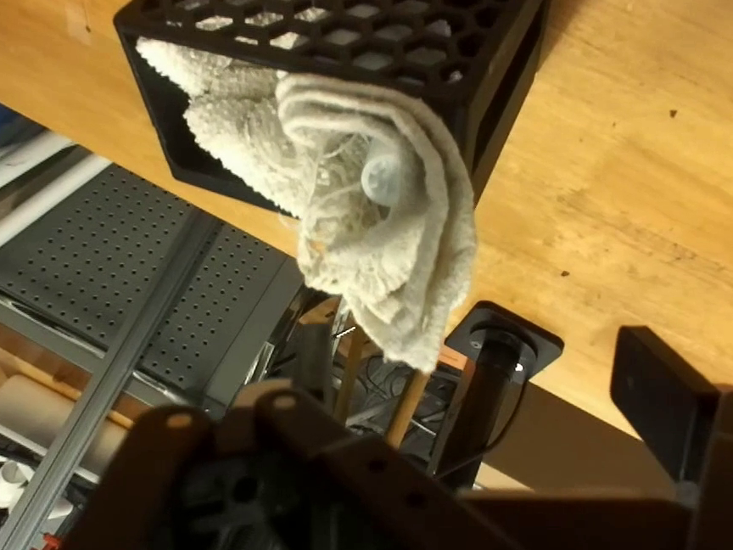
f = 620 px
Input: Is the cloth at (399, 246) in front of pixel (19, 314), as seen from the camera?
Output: yes
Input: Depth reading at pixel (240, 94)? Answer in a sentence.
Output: It's roughly 26.2cm from the lens.
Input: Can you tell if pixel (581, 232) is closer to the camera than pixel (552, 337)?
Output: yes
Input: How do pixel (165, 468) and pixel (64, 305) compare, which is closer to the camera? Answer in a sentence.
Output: Pixel (165, 468) is nearer.
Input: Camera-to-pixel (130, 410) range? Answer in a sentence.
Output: Its depth is about 104.2cm.
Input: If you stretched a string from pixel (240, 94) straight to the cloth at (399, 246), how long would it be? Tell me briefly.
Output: Around 12.5cm.
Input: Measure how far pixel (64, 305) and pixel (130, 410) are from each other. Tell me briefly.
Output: Estimated: 22.1cm.
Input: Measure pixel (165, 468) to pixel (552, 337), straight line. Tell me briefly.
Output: About 42.5cm, straight-line.
